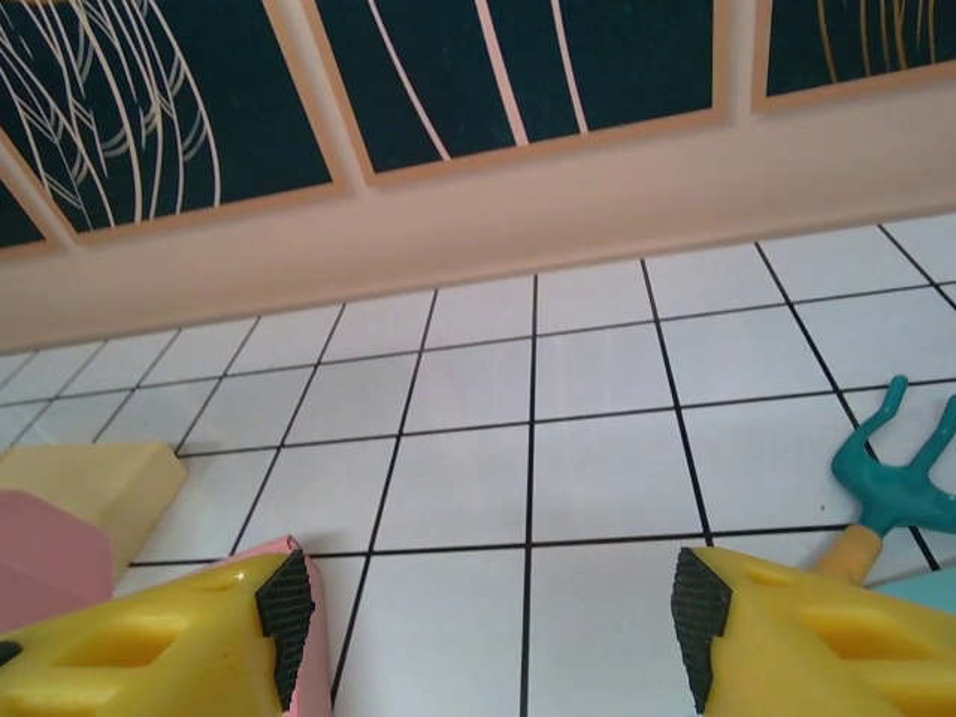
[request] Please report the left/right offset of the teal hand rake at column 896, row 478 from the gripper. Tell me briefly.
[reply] About 22 centimetres right, I think.
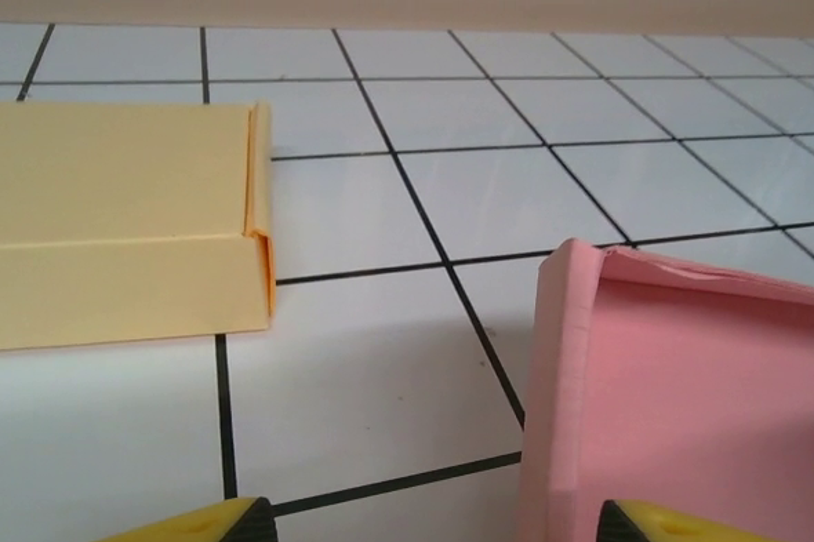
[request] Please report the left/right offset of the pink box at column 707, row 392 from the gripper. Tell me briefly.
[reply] About 8 centimetres right, I think.
